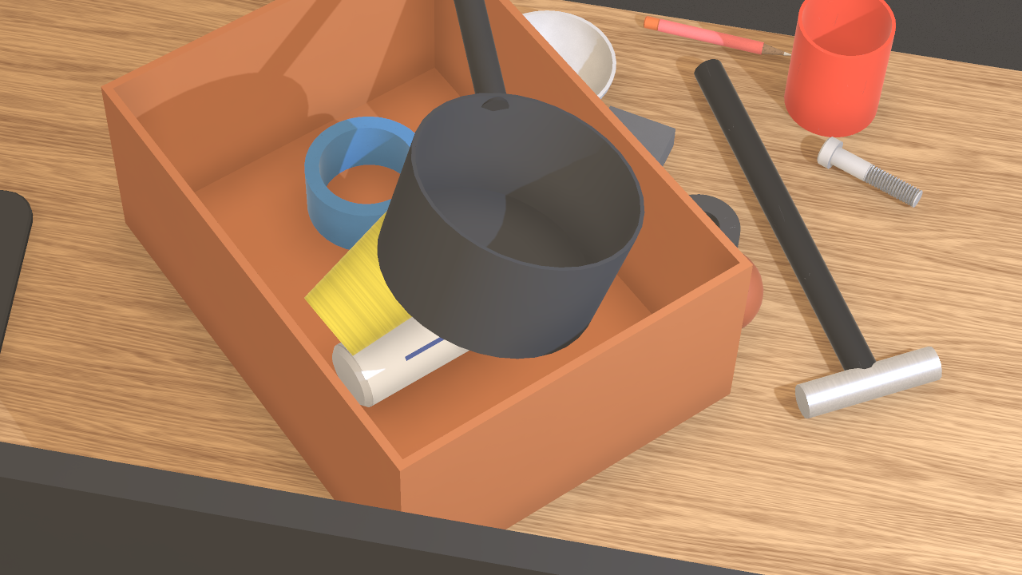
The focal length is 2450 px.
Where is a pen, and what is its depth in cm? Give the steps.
Location: (711, 37)
Edges: (645, 21), (790, 54)
Apparent size = √((790 - 645)² + (54 - 21)²) = 149 px
True size ≈ 12.6 cm
Distance from the camera = focal length × true size / apparent size = 2450 × 12.6 / 149 = 207.2 cm
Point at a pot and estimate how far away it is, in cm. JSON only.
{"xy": [512, 207], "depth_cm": 180.6}
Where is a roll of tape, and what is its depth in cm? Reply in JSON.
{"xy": [342, 156], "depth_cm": 197.0}
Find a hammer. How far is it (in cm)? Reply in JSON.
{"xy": [811, 271], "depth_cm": 191.2}
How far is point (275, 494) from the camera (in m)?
1.241
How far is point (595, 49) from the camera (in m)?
2.046
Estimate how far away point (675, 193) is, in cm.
177.1
